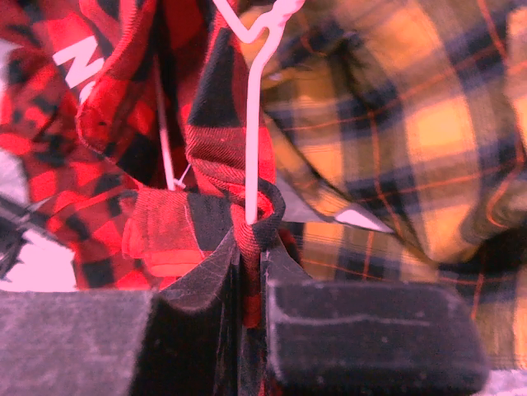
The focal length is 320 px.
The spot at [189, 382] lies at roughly 0.039 meters from the camera.
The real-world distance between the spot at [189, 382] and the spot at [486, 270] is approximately 0.346 meters.
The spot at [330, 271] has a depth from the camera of 0.382 meters.
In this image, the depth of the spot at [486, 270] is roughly 0.305 meters.
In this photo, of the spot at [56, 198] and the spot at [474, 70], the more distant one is the spot at [56, 198].
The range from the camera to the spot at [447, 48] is 0.292 meters.
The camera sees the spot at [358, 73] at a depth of 0.348 meters.
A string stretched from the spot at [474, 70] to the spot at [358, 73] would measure 0.110 meters.
